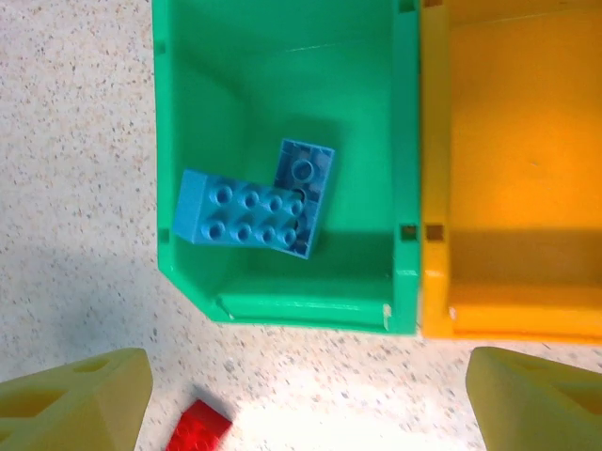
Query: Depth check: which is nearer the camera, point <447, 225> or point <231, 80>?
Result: Weighing point <447, 225> against point <231, 80> for camera distance, the nearer is point <447, 225>.
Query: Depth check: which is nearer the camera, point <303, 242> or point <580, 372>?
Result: Weighing point <303, 242> against point <580, 372> for camera distance, the nearer is point <580, 372>.
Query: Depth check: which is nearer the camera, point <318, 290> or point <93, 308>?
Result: Weighing point <318, 290> against point <93, 308> for camera distance, the nearer is point <318, 290>.
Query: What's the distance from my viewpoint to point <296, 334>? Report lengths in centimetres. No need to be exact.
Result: Point <296, 334> lies at roughly 24 centimeters from the camera.
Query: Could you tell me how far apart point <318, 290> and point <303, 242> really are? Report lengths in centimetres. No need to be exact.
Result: The real-world distance between point <318, 290> and point <303, 242> is approximately 3 centimeters.
